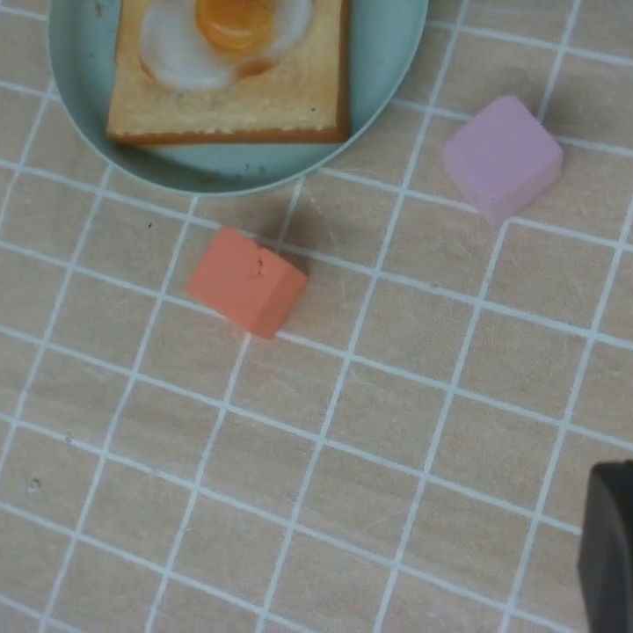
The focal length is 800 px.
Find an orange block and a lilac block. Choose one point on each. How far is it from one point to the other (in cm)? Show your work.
Orange block: at (245, 282), depth ~ 33.8 cm
Lilac block: at (503, 156), depth ~ 32.1 cm
Difference in the image plane ~ 11.6 cm
Depth difference = 33.8 - 32.1 = 1.7 cm
Distance = sqrt(difference in the image plane**2 + depth difference**2) = sqrt(11.6**2 + 1.7**2) = 11.7 cm
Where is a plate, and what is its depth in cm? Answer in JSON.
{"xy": [206, 170], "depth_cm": 38.5}
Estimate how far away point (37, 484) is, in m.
0.38
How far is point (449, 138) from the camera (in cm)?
36.2
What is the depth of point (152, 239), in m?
0.39
